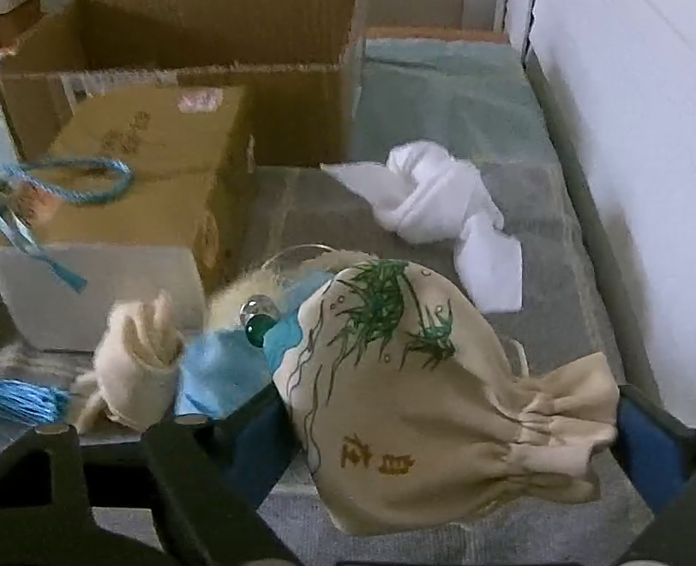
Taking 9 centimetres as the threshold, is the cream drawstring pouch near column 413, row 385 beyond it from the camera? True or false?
True
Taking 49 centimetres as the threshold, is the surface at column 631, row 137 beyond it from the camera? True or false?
False
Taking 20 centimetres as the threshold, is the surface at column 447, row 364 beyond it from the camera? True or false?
False
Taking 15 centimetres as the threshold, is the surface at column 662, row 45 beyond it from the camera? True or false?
True
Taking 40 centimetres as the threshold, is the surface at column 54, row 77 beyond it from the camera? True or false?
False
